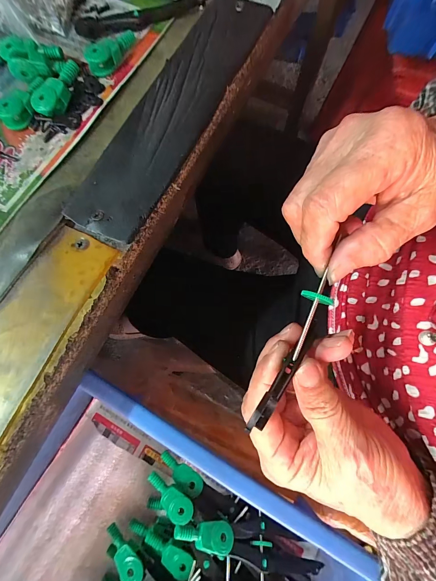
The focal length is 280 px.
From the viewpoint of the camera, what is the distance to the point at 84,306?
6.77 inches

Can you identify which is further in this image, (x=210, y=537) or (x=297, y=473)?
(x=210, y=537)

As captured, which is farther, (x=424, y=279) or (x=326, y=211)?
(x=424, y=279)

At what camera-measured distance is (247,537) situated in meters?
0.218

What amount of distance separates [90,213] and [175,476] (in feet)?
0.740

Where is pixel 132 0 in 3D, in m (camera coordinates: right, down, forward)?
(-0.077, -0.260, 0.247)

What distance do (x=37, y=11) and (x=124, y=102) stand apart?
12.0cm

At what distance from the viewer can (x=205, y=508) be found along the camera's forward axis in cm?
23.8

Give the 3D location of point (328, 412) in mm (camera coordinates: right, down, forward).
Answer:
(59, 65, 146)

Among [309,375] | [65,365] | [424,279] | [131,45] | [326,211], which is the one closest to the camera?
[326,211]

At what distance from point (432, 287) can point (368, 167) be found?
127 mm

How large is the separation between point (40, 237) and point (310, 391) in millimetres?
190

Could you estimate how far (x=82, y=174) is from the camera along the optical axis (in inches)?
7.74

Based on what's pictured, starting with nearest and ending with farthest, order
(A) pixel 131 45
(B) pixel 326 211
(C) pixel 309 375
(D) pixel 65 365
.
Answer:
1. (B) pixel 326 211
2. (C) pixel 309 375
3. (D) pixel 65 365
4. (A) pixel 131 45

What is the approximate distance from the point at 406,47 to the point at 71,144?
17.90 inches

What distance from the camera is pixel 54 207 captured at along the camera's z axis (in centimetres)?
18.6

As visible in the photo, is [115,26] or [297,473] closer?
[297,473]

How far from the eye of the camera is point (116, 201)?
18.0 centimetres

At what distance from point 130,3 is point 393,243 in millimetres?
304

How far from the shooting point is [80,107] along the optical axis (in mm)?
208

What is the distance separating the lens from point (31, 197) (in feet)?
0.614

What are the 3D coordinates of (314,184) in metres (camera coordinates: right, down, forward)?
(0.048, -0.053, 0.138)

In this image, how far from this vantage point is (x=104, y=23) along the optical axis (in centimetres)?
23.3
